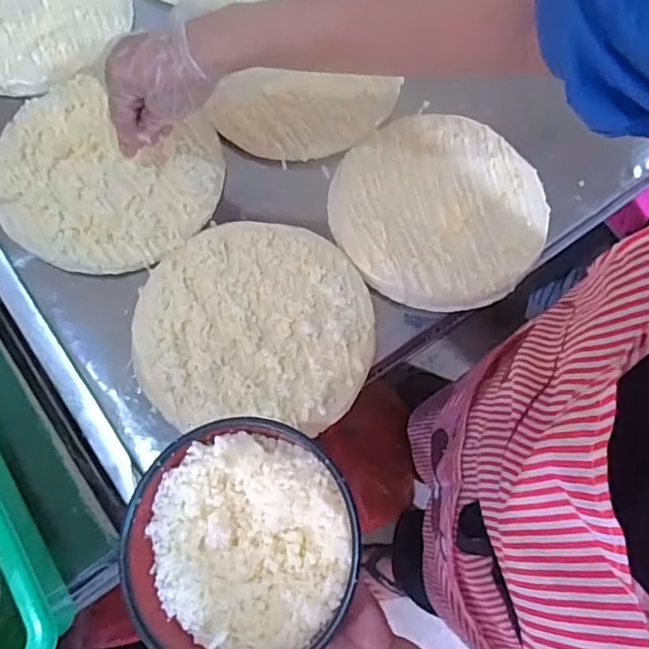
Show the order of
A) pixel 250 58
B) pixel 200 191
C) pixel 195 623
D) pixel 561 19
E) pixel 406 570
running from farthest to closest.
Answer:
1. pixel 406 570
2. pixel 200 191
3. pixel 250 58
4. pixel 195 623
5. pixel 561 19

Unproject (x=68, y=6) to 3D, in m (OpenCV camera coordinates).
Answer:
(-0.258, -0.321, 0.593)

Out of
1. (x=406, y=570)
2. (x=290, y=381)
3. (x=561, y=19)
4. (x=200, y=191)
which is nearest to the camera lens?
(x=561, y=19)

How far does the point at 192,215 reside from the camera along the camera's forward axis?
0.538 meters

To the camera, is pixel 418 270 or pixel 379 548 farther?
pixel 379 548

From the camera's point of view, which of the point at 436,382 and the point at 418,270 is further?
the point at 436,382

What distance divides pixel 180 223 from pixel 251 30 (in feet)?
0.641

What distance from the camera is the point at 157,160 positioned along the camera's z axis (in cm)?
54.1

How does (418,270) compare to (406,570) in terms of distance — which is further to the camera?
(406,570)

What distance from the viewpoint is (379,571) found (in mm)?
1150

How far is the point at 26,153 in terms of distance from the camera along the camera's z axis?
531mm

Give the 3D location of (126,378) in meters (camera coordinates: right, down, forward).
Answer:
(-0.167, 0.046, 0.494)

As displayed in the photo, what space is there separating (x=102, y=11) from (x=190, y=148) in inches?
7.39

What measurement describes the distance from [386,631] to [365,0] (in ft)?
1.313

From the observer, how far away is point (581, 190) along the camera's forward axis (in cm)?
56.8

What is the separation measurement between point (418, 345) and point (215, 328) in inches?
7.36

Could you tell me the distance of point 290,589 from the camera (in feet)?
1.138

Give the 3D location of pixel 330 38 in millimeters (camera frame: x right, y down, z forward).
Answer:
(4, -192, 393)

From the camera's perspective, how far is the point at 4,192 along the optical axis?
520 mm

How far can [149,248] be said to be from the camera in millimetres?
520

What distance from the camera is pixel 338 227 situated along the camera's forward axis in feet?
1.773

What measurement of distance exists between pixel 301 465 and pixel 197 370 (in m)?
0.162

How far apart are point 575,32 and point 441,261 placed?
0.230 meters
